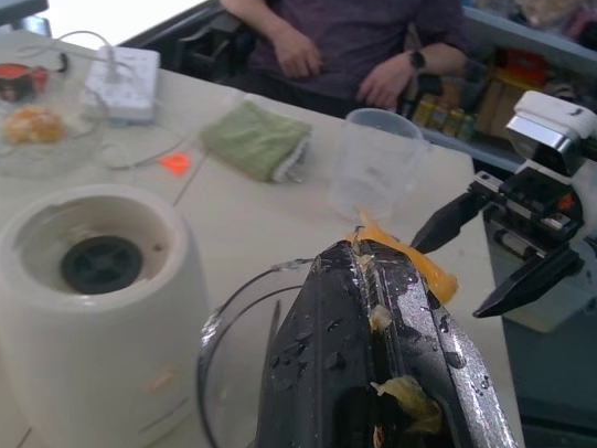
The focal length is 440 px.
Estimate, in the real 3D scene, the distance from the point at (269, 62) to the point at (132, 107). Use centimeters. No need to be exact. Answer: 57 centimetres.
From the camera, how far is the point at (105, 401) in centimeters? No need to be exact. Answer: 26 centimetres.
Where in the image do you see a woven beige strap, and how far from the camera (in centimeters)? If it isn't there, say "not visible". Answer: not visible
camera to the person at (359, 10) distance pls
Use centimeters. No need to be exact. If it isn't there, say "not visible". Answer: 102 centimetres.
